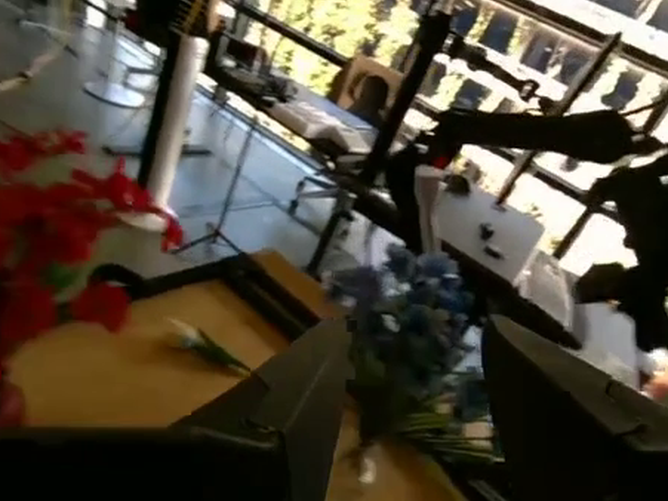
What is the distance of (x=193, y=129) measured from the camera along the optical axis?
3909 millimetres

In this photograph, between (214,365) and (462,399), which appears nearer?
(462,399)

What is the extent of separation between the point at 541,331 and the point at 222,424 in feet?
3.611

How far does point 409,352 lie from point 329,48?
3.837 m

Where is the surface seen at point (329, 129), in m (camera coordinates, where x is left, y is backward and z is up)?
(0.017, -2.227, 0.556)

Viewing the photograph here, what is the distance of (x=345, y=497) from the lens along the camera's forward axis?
0.584 meters

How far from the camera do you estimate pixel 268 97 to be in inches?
92.03

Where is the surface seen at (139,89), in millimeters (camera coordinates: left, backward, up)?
(1638, -4172, 1362)

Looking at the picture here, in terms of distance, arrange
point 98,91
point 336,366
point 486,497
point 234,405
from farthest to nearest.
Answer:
point 98,91 → point 486,497 → point 336,366 → point 234,405

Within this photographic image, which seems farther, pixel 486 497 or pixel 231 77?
pixel 231 77

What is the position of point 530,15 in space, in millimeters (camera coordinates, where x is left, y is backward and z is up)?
(-1325, -3161, 1579)

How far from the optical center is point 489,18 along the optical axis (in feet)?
10.812

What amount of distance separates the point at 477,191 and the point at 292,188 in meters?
2.362

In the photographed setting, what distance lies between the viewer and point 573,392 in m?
0.066

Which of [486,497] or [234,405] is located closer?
[234,405]

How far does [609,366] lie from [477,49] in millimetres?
764

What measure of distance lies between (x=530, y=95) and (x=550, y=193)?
2.384 meters

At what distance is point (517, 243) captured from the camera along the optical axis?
123.6 cm

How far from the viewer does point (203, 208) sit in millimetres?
2972

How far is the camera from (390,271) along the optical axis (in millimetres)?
406

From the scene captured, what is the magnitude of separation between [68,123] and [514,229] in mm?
2985

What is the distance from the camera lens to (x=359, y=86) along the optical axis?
10.983 ft

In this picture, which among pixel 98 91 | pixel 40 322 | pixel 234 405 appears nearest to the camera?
pixel 234 405
